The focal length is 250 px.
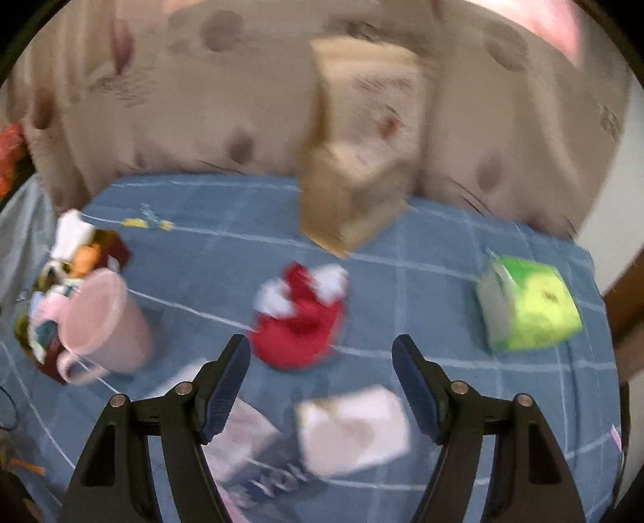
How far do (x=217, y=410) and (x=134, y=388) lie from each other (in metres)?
0.21

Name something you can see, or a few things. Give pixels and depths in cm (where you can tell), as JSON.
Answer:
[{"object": "white packet", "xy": [351, 425]}, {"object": "green packet", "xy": [531, 303], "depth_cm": 18.3}, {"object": "pink mug", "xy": [104, 322]}]

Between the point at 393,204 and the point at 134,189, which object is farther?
the point at 134,189

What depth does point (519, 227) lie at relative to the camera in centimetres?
36.2

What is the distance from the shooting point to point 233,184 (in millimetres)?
413

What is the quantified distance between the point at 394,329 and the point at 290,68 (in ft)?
1.26

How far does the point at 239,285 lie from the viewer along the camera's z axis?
275mm

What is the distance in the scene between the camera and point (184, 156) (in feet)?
1.37

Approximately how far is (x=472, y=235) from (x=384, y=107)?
245mm

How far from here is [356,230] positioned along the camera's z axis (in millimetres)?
291

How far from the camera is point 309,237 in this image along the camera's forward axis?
1.071 ft

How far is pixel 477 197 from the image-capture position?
37.3cm

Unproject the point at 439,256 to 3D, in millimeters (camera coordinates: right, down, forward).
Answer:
(163, -24, 311)

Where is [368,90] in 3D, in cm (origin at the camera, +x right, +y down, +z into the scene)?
(4.5, -17.5, 18.6)

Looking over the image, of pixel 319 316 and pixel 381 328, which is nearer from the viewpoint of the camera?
pixel 319 316

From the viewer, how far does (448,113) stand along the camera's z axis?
273 mm

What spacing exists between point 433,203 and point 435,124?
14.0 centimetres

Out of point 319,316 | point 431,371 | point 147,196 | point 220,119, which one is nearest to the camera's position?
point 431,371
